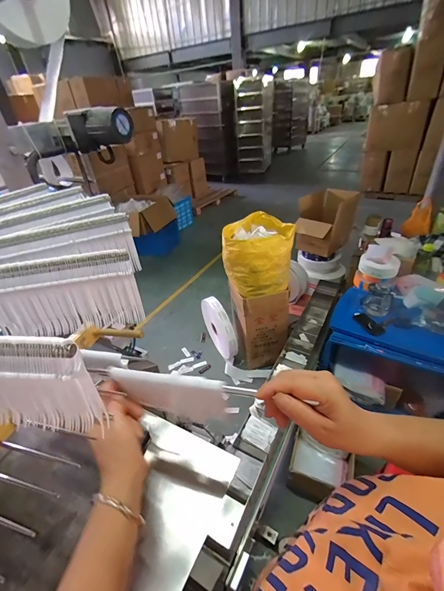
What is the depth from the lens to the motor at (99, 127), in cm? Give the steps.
Edges: (72, 134), (132, 119)
True size across the view ≈ 13.6 cm
Apparent size = √((132 − 72)² + (134 − 119)²) = 62 px
Focal length ≈ 280 px
Distance from the camera = focal length × true size / apparent size = 280 × 13.6 / 62 = 61.4 cm
